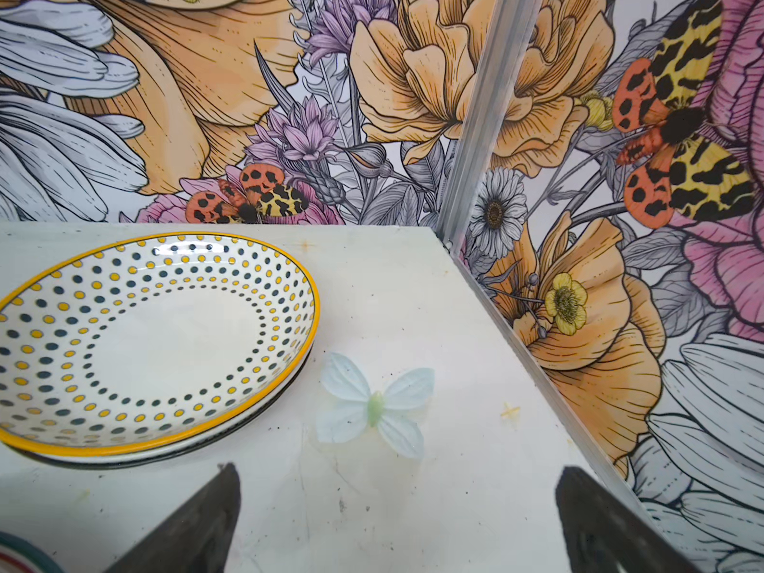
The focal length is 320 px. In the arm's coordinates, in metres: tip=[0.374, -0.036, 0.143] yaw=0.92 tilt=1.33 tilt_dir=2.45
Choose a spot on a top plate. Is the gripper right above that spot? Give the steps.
Top plate: at (157, 334)
Where the gripper would land: below the image
Gap right in the image ≈ -0.170 m
Gap up in the image ≈ 0.139 m
Image right, in the arm's axes = (cos(yaw), sin(yaw)) = (cos(0.92), sin(0.92)) = (0.606, 0.796)
Image up, in the arm's axes = (-sin(yaw), cos(yaw)) = (-0.796, 0.606)
Move = gap right * image right + gap up * image up = -0.170 * (0.606, 0.796) + 0.139 * (-0.796, 0.606) = (-0.214, -0.051) m
Goal = tip + move = (0.374, -0.036) + (-0.214, -0.051) = (0.160, -0.087) m
Length of the move = sqrt((-0.214)^2 + (-0.051)^2) = 0.220 m
Lined up (within 0.02 m)? 0.220 >= 0.02, so no
